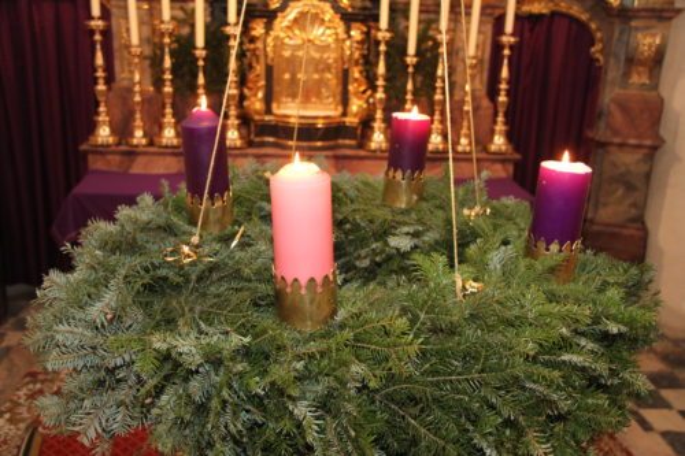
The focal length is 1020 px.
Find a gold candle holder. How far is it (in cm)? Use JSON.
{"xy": [100, 89], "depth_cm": 381.6}
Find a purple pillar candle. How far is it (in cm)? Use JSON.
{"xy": [203, 152], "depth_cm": 210.9}
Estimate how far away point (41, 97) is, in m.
4.448
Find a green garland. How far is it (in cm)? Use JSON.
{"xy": [362, 355], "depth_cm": 176.8}
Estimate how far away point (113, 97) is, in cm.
404.6
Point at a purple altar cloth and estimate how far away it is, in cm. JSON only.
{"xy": [126, 192], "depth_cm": 356.1}
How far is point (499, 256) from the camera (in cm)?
198.3
